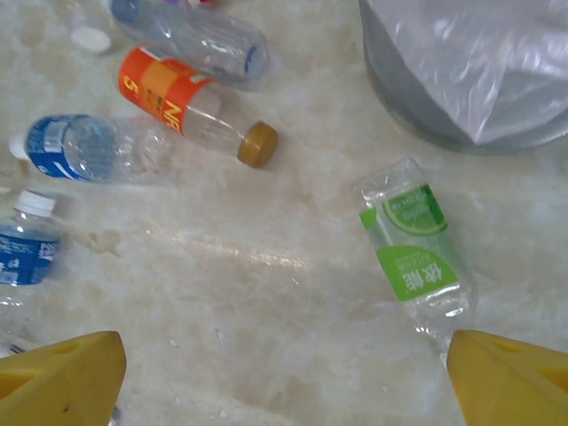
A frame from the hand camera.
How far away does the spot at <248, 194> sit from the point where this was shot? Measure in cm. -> 33.9 centimeters.
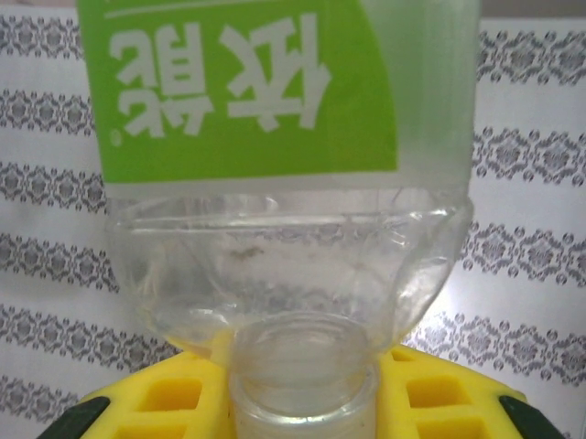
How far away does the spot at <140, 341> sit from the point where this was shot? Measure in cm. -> 62.3 centimeters.
